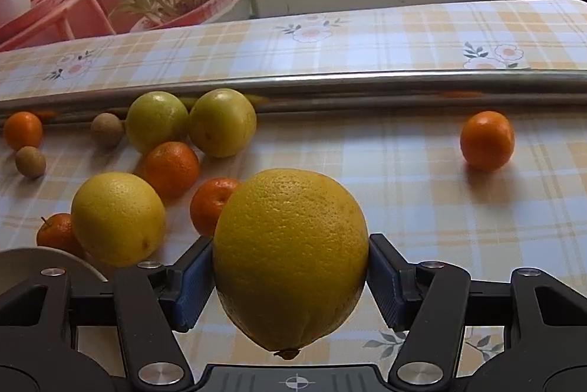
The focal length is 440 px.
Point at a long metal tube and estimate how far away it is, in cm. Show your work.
Location: (408, 89)
Endpoints: (307, 74), (309, 111)
Span in the image = √((309 - 307)² + (111 - 74)²) = 37 px
True span ≈ 2.7 cm
Depth = focal length × true span / span in the image = 440 × 2.7 / 37 = 32.1 cm
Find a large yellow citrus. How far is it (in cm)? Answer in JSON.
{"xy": [290, 238], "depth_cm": 11.2}
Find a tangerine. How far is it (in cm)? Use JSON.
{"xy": [487, 140], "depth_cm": 24.8}
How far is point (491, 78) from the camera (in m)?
0.289
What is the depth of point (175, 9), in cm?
104.6
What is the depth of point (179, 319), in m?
0.089
